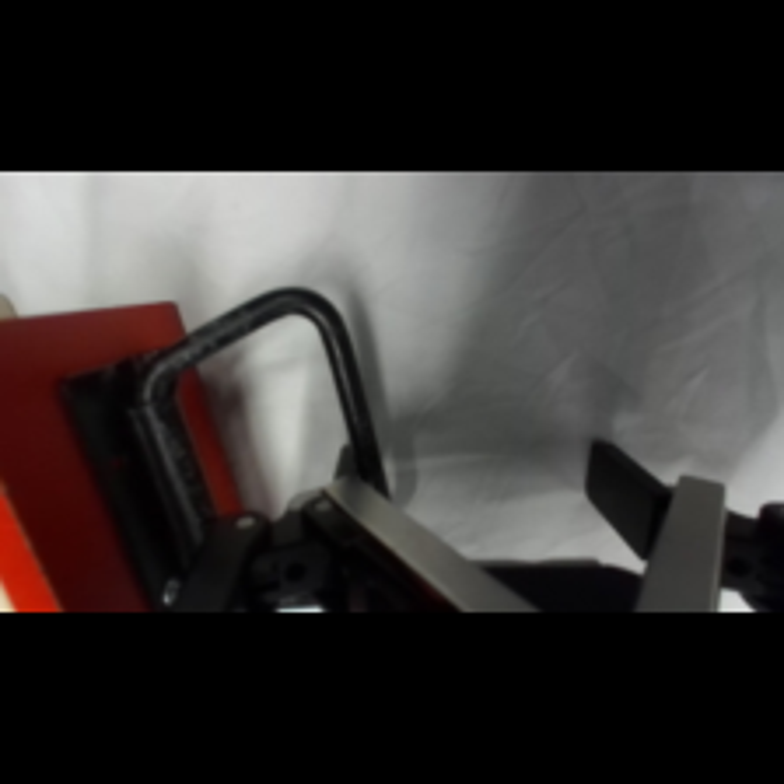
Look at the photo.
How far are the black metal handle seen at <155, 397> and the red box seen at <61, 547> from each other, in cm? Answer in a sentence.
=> The real-world distance between the black metal handle seen at <155, 397> and the red box seen at <61, 547> is approximately 4.1 cm.
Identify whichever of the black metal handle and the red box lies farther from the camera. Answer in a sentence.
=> Of the black metal handle and the red box, the one farther from the camera is the black metal handle.
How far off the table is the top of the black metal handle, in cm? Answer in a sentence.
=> The top of the black metal handle is 5.1 cm above the table.
